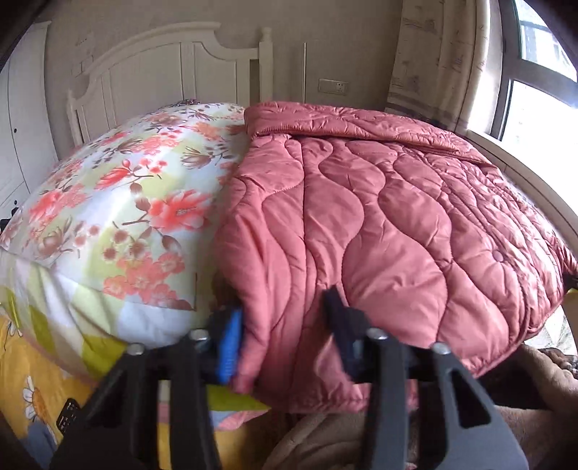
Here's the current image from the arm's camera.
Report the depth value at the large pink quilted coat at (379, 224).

About 17.0 cm.

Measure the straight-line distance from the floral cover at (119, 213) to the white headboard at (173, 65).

Just about 127.7 cm.

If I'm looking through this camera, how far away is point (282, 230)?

Roughly 15.5 cm.

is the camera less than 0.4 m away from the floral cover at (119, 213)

Yes

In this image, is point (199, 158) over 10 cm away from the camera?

Yes

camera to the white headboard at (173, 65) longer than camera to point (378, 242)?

Yes

